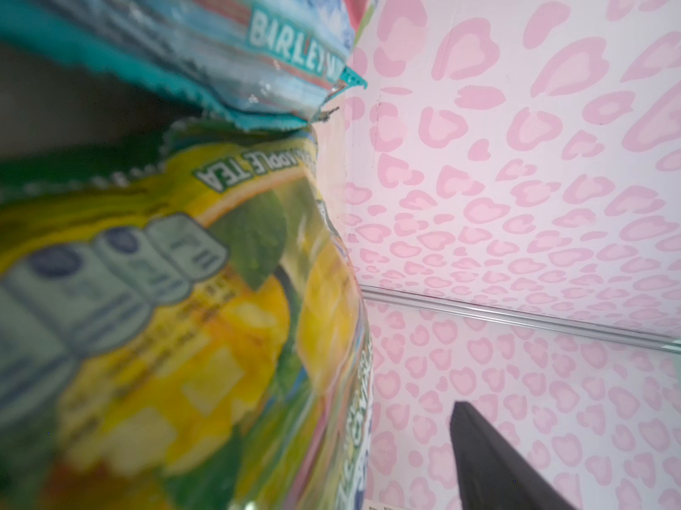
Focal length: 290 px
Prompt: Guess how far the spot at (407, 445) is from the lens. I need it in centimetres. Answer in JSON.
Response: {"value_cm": 72.7}

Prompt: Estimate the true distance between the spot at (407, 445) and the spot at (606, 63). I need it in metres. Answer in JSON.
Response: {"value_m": 0.778}

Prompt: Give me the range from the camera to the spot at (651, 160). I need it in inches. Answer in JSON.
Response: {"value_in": 14.4}

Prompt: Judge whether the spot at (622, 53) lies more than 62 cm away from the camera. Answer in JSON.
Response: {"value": false}

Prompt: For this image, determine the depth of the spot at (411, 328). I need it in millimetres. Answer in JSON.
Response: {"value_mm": 844}

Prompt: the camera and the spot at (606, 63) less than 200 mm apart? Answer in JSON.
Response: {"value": false}

